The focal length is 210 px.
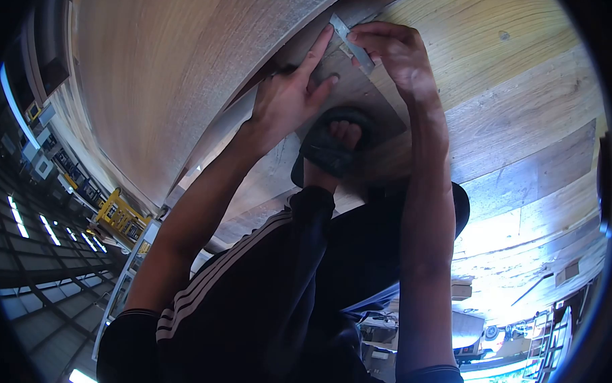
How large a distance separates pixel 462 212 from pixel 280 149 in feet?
1.533

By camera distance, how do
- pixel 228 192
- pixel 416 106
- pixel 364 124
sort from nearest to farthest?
1. pixel 416 106
2. pixel 228 192
3. pixel 364 124

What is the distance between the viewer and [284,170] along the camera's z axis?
58.9 cm

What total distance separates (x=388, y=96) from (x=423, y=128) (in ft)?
0.416

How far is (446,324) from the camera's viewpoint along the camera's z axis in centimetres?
18.8

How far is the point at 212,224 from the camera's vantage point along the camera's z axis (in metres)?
0.320

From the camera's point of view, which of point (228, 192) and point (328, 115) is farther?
point (328, 115)

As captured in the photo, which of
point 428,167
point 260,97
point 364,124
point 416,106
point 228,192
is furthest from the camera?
point 364,124

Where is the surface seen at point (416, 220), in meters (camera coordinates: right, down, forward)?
(0.162, 0.044, 0.271)

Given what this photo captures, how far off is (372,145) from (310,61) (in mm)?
221

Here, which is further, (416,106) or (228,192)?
(228,192)

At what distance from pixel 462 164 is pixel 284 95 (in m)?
0.398

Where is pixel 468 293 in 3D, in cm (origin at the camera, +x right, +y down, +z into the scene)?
(98.6, 62.5, 85.0)

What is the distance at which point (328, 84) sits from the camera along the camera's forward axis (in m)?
0.301

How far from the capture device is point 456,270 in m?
0.780

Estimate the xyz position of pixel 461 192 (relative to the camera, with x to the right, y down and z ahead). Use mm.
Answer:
(327, 5, 347)

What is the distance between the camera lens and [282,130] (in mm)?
300

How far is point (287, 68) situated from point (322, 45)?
0.092 meters

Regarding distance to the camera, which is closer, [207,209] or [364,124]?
[207,209]

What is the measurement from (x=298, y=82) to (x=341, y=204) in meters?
0.427

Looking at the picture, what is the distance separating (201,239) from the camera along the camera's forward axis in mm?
306

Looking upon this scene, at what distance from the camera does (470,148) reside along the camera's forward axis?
32.5 centimetres

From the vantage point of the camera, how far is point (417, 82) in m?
0.194
